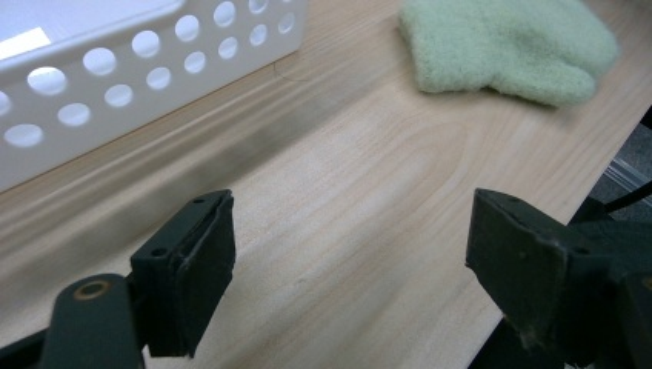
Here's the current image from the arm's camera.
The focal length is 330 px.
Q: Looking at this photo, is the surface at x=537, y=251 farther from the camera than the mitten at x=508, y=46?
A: No.
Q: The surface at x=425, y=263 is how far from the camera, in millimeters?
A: I'd estimate 125 millimeters.
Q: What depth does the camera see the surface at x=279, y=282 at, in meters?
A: The surface at x=279, y=282 sits about 0.114 meters away.
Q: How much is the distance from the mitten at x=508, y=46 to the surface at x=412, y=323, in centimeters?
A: It comes to 14.3 centimeters.
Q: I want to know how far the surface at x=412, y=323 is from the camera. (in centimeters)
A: 11.4 centimeters from the camera.
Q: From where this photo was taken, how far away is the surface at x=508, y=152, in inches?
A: 6.3 inches.
